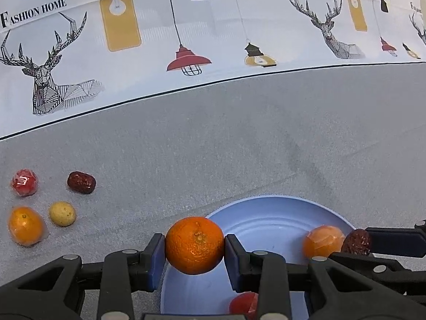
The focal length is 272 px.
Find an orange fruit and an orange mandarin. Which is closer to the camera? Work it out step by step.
Orange fruit: pixel (322, 241), depth: about 21.4 cm
Orange mandarin: pixel (194, 249), depth: about 14.2 cm
Comparison: 14.2 < 21.4
Closer to the camera: orange mandarin
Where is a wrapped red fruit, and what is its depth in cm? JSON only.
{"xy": [24, 183], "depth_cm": 26.1}
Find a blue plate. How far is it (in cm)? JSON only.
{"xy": [262, 219], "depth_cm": 25.2}
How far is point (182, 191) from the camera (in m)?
0.289
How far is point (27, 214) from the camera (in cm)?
22.5
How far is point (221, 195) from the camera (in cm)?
28.6
